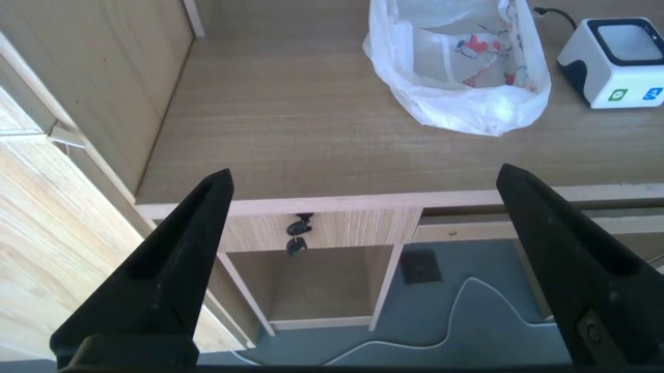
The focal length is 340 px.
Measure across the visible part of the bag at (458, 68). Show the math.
True span ~ 21.9 cm
Edge pixels: (374, 68), (547, 68)
Apparent span = 547 - 374 = 173 px
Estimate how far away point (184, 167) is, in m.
0.38
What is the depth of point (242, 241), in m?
0.45
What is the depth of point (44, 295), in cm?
52.6
